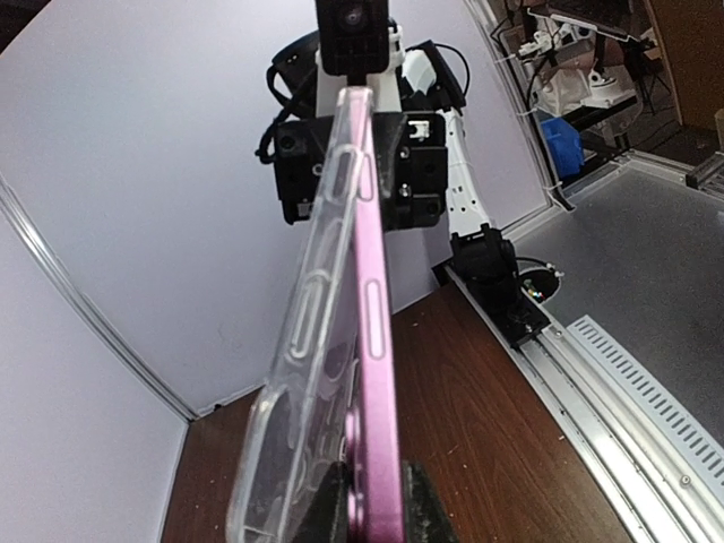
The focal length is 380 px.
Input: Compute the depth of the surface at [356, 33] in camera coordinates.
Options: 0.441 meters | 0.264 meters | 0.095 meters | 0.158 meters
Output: 0.158 meters
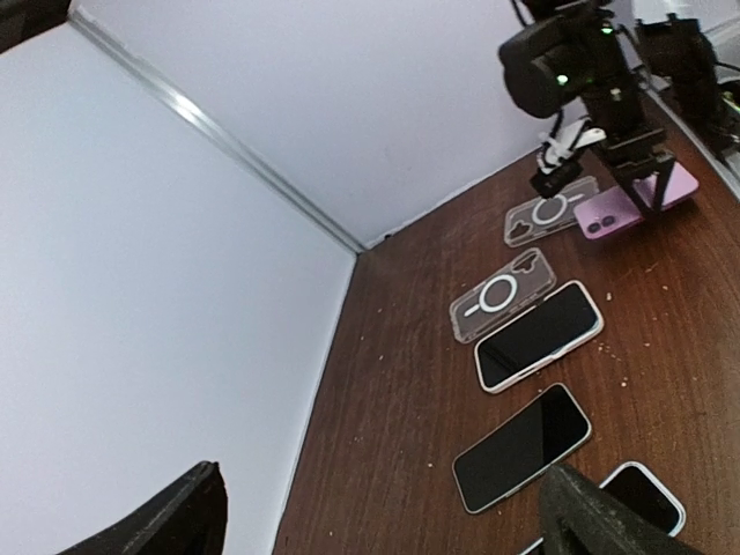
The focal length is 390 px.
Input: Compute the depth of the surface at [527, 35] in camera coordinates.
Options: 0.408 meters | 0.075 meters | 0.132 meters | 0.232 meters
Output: 0.232 meters
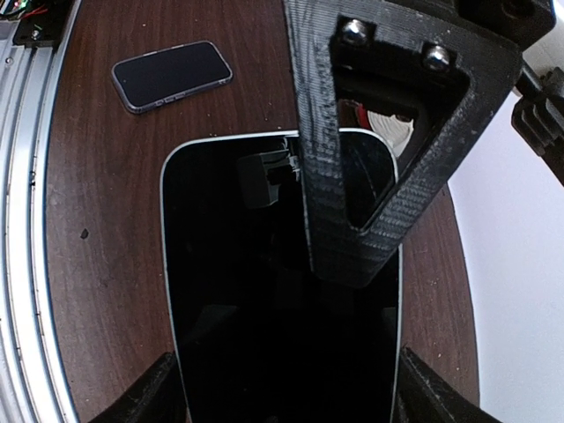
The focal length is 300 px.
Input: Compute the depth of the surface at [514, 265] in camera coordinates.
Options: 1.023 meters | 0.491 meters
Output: 0.491 meters
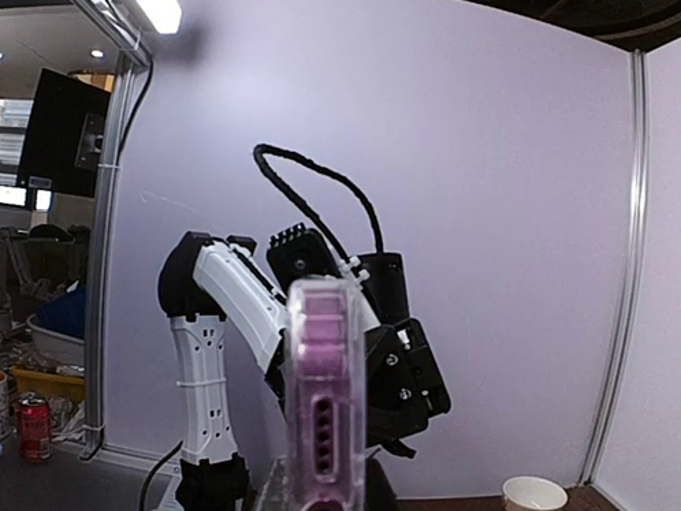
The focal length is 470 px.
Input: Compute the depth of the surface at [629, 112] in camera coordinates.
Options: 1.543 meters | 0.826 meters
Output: 0.826 meters
